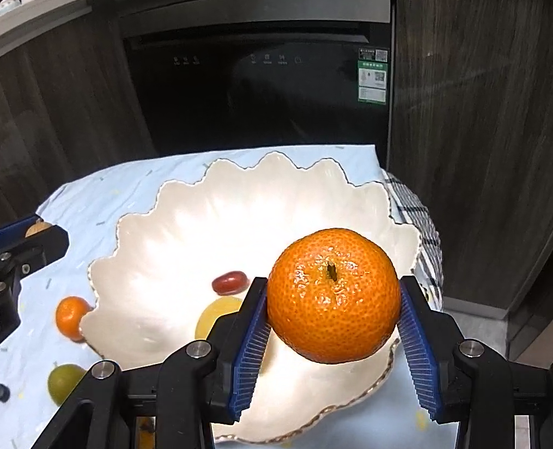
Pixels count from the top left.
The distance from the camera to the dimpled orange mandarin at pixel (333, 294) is 9.4cm.
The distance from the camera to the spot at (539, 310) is 48.0cm.
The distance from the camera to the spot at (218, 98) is 60.5cm.
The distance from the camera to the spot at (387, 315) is 9.5cm.
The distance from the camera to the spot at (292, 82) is 50.5cm.
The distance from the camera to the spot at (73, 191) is 49.1cm.
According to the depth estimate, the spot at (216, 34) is 50.7cm from the camera.
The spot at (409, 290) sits 10.1cm from the camera.
